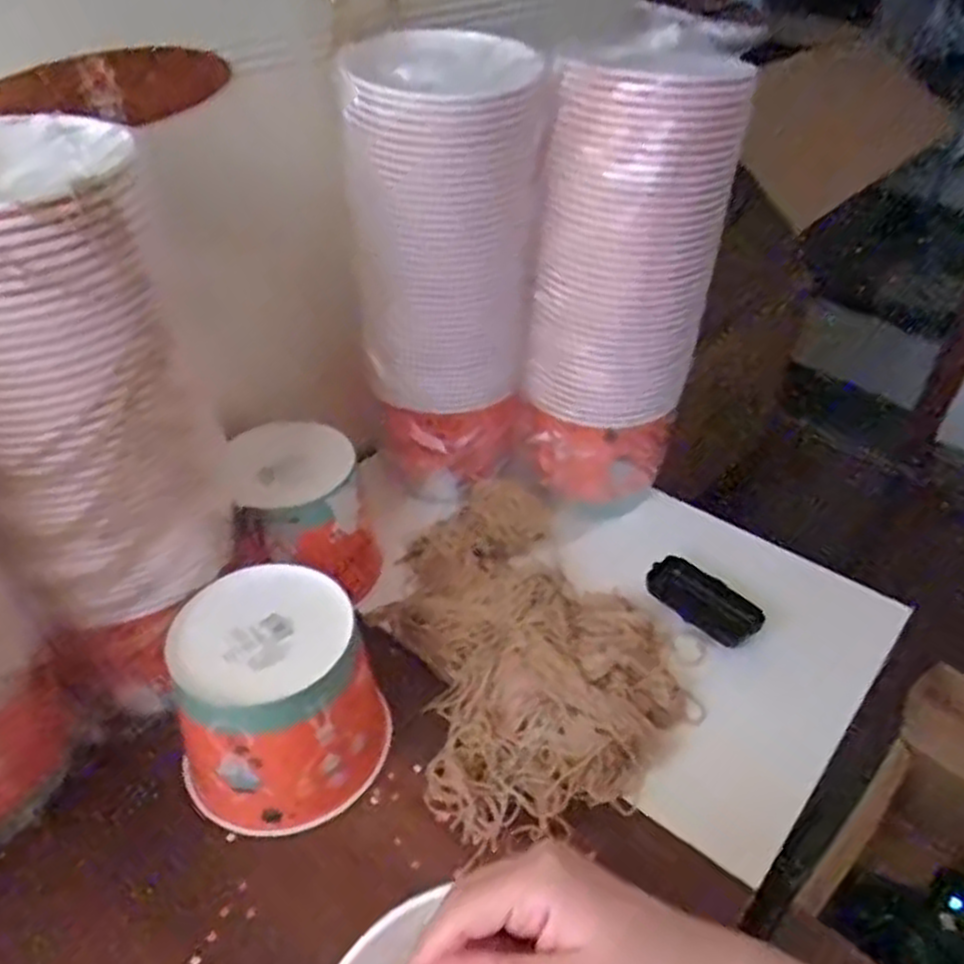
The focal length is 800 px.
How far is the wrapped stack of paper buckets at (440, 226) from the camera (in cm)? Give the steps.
Edge pixels: (428, 27), (428, 481)
Physical span ≈ 42.0 cm
Apparent span = 481 − 27 = 454 px
Depth = focal length × physical span / apparent span = 800 × 42.0 / 454 = 74.0 cm
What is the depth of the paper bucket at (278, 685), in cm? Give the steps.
Edge pixels: (274, 564), (274, 838)
Physical span ≈ 20.3 cm
Apparent span = 838 − 564 = 274 px
Depth = focal length × physical span / apparent span = 800 × 20.3 / 274 = 59.3 cm
